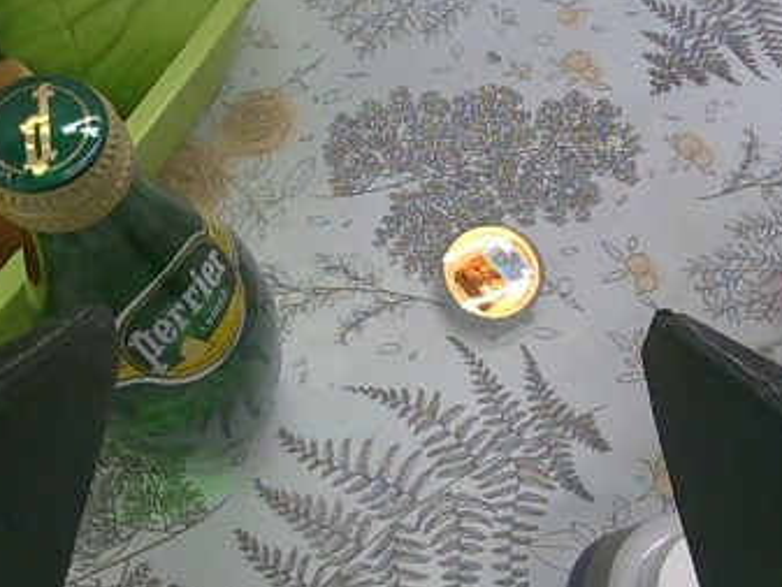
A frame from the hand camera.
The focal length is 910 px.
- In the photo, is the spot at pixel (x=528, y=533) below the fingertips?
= yes
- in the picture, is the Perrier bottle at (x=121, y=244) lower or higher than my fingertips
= higher
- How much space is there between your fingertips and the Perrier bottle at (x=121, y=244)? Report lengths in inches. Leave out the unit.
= 2.8
